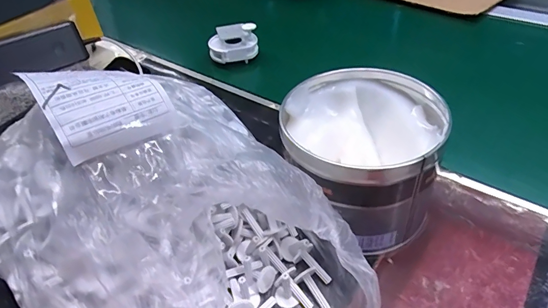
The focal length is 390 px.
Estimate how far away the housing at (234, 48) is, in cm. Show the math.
Opposite edges: (207, 43), (258, 43)
Physical span: about 7.3 cm
Span in pixels = 258 - 207 = 51 px
Depth = focal length * physical span / span in pixels = 390 * 7.3 / 51 = 55.8 cm
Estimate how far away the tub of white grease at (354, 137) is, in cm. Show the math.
Opposite edges: (367, 67), (367, 256)
Physical span: about 16.2 cm
Span in pixels = 256 - 67 = 189 px
Depth = focal length * physical span / span in pixels = 390 * 16.2 / 189 = 33.4 cm
